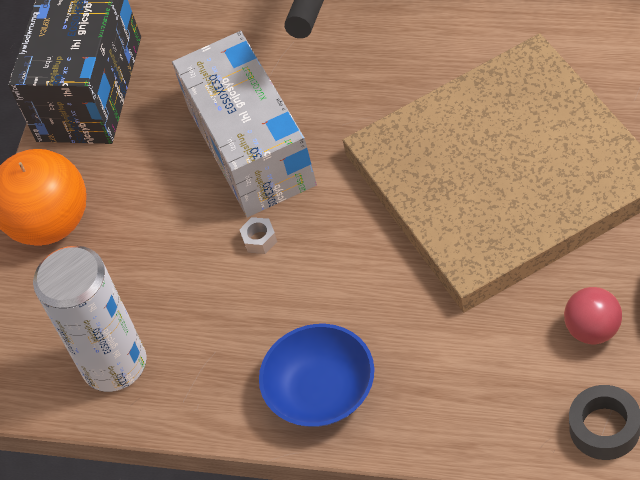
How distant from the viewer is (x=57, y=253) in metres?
1.165

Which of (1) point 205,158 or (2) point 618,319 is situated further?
(1) point 205,158

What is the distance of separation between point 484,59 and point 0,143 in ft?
4.666

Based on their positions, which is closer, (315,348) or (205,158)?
(315,348)

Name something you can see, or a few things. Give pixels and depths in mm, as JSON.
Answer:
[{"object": "box", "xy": [501, 170], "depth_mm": 1283}]

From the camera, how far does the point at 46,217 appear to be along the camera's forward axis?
1289mm

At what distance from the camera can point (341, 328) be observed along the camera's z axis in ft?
4.011

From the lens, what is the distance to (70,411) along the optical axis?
1.246 m

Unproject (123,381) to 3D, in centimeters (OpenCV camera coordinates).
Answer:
(-15.1, 10.9, 123.8)

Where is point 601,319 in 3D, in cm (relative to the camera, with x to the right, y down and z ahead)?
(20.6, 5.8, 117.7)

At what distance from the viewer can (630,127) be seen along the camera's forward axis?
1.316m

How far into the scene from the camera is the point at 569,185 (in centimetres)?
126.5

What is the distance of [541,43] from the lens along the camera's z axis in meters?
1.349

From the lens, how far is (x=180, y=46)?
1441mm

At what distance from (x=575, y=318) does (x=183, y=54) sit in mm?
458

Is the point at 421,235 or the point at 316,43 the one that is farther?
the point at 316,43

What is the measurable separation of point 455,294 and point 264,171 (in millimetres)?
185

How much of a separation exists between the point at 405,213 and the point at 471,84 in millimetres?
138
